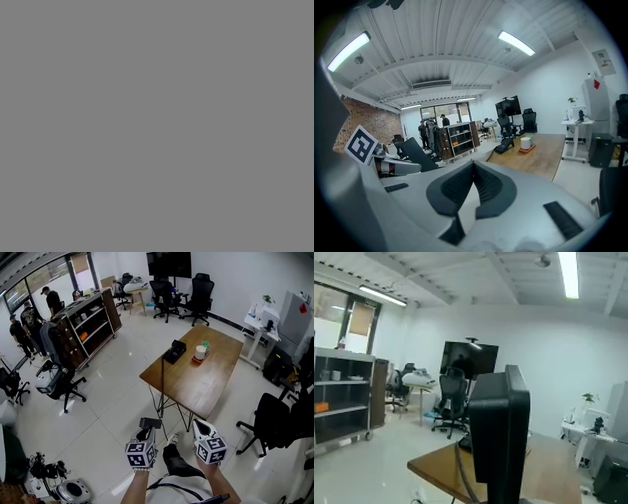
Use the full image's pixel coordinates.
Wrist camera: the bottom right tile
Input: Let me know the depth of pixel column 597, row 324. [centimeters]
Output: 229.4 cm from the camera.
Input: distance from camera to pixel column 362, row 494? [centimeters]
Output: Maybe 101.6 cm.
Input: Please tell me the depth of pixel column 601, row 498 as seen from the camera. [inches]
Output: Roughly 45.4 in.
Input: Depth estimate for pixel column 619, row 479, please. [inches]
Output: 43.4 in.
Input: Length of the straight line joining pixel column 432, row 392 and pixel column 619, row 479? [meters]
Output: Close to 3.540 m.
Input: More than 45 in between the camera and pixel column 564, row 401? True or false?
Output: True.
